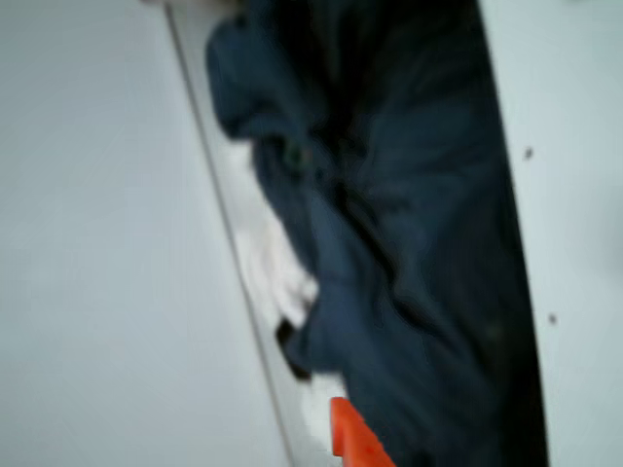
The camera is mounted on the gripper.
The distance between the lens and point x=494, y=422 is 58 cm.
The depth at point x=564, y=409 is 36 cm.
Out of point x=89, y=151 and point x=518, y=82, the one further from the camera is point x=89, y=151.
The camera sees point x=557, y=305 at a depth of 33 cm.
Along the camera's viewing axis, point x=333, y=311 is 79 cm out.
The estimated depth of point x=356, y=182 from the camera is 68 cm.
